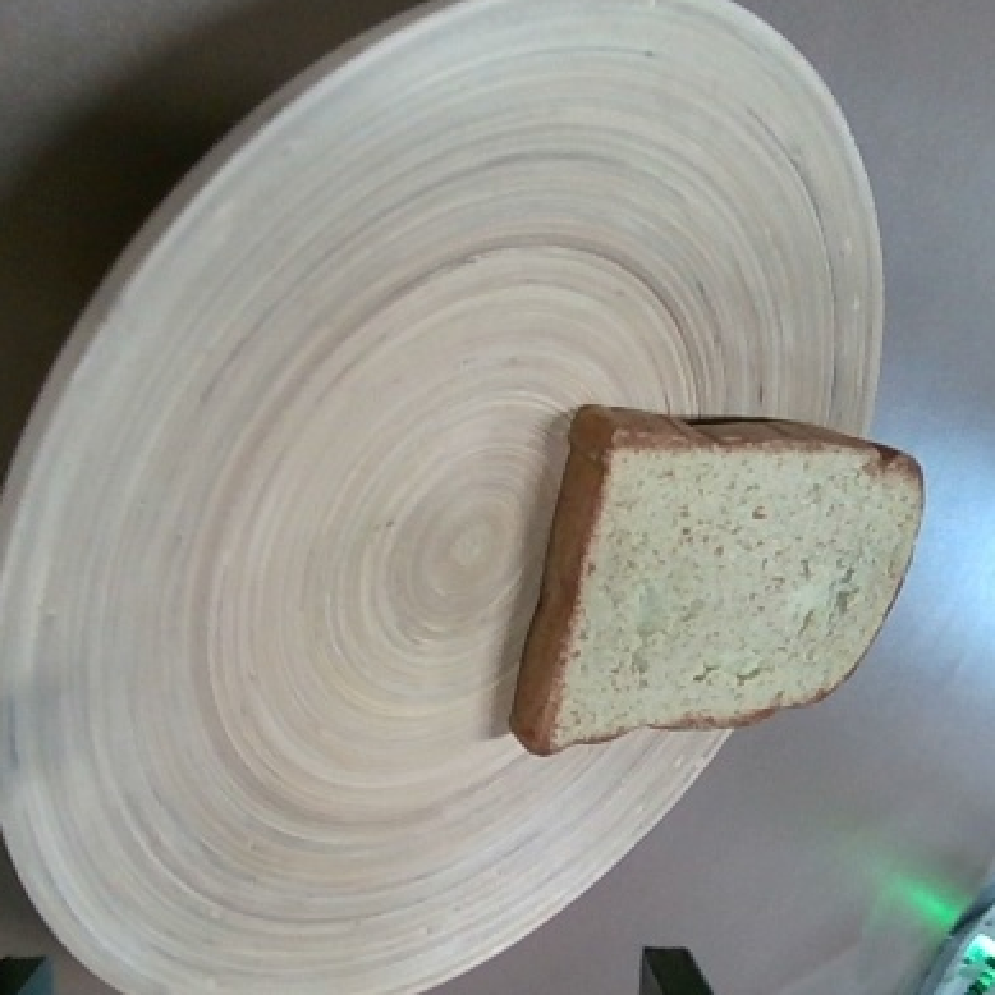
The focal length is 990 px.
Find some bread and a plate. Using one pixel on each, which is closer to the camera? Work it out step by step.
Bread: at (727, 599), depth ≈ 33.1 cm
Plate: at (308, 615), depth ≈ 27.0 cm
Compare the depths: 27.0 < 33.1
Closer: plate
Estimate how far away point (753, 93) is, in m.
0.242
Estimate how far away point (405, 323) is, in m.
0.239
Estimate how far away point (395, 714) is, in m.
0.311
